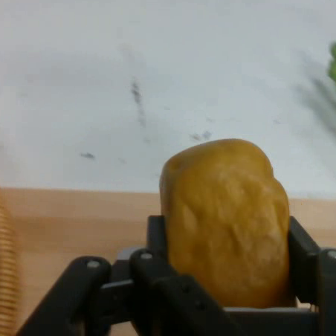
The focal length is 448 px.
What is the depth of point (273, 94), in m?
0.358
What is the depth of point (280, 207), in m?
0.156
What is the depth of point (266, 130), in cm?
34.5
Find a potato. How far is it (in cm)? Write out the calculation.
Pixel: (227, 217)
Opposite edges: (166, 228), (288, 220)
Span in pixels = sqrt((288 - 166)^2 + (228 - 220)^2) = 122 px
Real span: about 4.2 cm
Distance = focal length * real span / span in pixels = 448 * 4.2 / 122 = 15.4 cm
